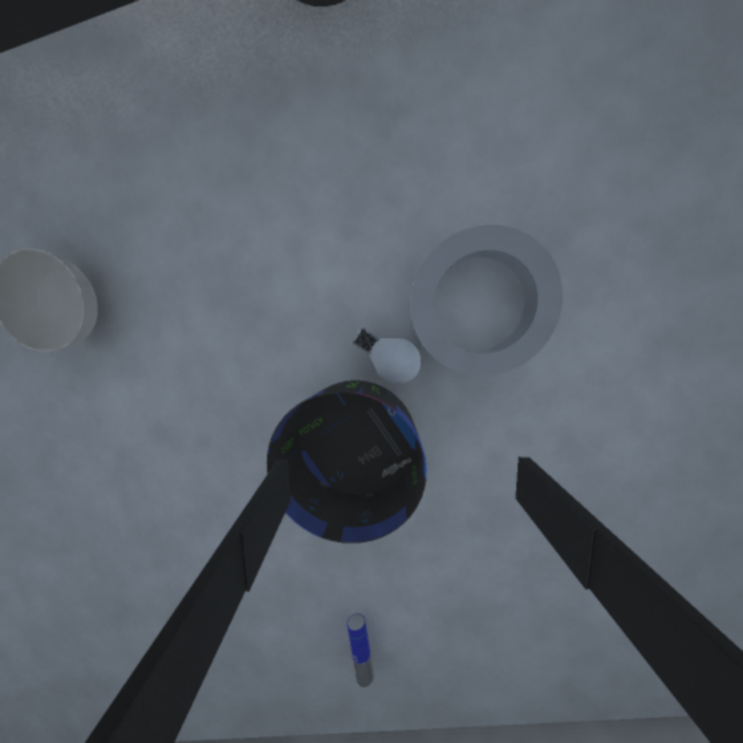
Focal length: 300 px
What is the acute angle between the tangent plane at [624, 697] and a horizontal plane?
0 degrees
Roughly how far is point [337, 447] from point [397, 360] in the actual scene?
10.5 cm
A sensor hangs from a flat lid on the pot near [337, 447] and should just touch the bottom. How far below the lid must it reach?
5.8 cm
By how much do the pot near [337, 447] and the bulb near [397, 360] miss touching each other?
0.8 cm
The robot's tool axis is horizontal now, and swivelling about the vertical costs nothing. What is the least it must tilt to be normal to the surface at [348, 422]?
90 degrees
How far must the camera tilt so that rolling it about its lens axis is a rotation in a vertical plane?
80 degrees
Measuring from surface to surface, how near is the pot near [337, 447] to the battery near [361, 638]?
13.0 cm
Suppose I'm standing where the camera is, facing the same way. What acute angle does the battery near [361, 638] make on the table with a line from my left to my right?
82 degrees
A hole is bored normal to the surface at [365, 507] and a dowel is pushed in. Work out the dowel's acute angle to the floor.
4 degrees
